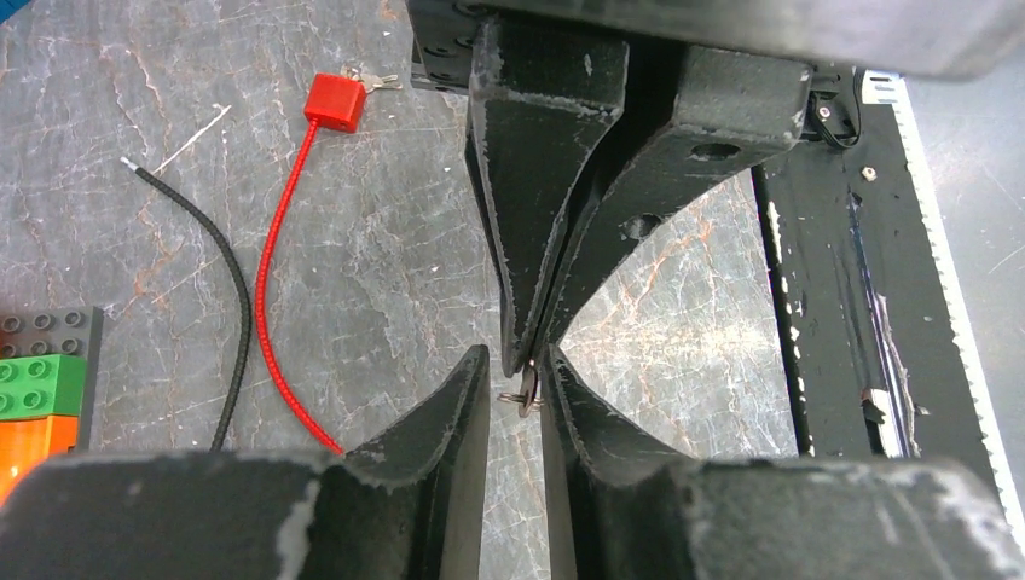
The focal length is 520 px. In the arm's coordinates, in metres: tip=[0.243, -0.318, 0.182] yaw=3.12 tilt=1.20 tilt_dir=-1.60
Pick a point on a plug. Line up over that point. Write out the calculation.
Plug: at (336, 99)
Going straight down, the gripper lands at: (513, 361)
Offset right in the image ≈ -0.115 m
Offset up in the image ≈ 0.201 m
Image right, in the arm's axes = (cos(yaw), sin(yaw)) = (cos(3.12), sin(3.12)) = (-1.000, 0.022)
Image up, in the arm's axes = (-sin(yaw), cos(yaw)) = (-0.022, -1.000)
Move = offset right × image right + offset up × image up = -0.115 × (-1.000, 0.022) + 0.201 × (-0.022, -1.000) = (0.111, -0.204) m
Target = tip + move = (0.243, -0.318) + (0.111, -0.204) = (0.354, -0.522) m
Distance to move = √(0.111² + (-0.204)²) = 0.232 m
Lined up before moving (within 0.02 m)? 0.232 ≥ 0.02, so no
